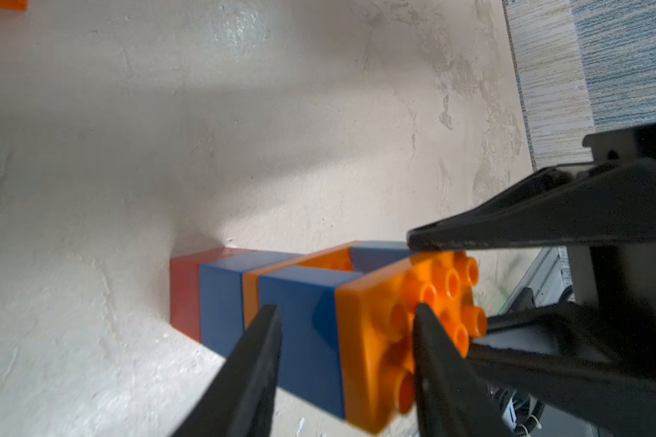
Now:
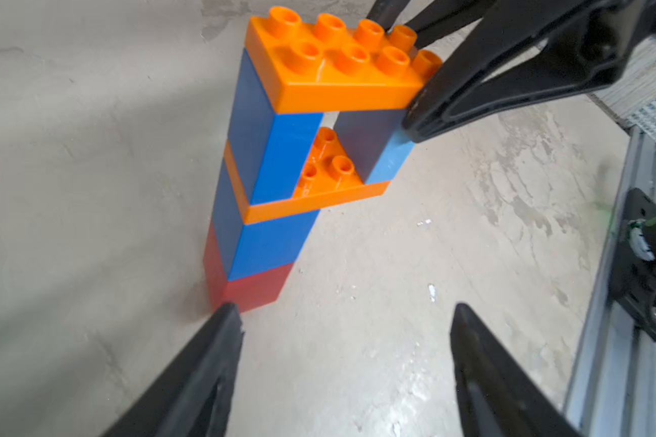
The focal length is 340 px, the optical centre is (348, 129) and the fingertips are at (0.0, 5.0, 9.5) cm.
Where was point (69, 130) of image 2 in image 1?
[133, 34]
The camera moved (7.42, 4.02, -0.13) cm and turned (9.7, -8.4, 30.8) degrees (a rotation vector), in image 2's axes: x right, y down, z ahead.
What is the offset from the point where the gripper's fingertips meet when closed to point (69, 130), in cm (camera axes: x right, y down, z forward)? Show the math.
Same point in image 1: (133, 34)
Lens distortion: small
With the camera's turn undone = (133, 34) rotated by (-9.7, 8.4, -30.8) degrees = (194, 196)
Shift in x = 194 - 69 = 125 px
Pixels from centre = 194 - 348 = -154 px
Depth = (focal length · move right - pixels from centre · move ahead) / shift = (340 · 7.42 - (-154) · (-0.13)) / 125 = (2522.8 - 20.02) / 125 = 2502.78 / 125 = 20.0 cm
Right of the camera = (x - centre x) · depth / focal length = (69 - 348) · 20.0 / 340 = -16.4 cm
Down from the camera = (y - centre y) · depth / focal length = (130 - 129) · 20.0 / 340 = 0.1 cm
From the fingertips = (right, down, depth) - fingertips = (-16.4, 0.1, 20.0) - (0.0, 5.0, 9.5) = (-16.4, -4.9, 10.5) cm
Is that point where the fingertips would close? no
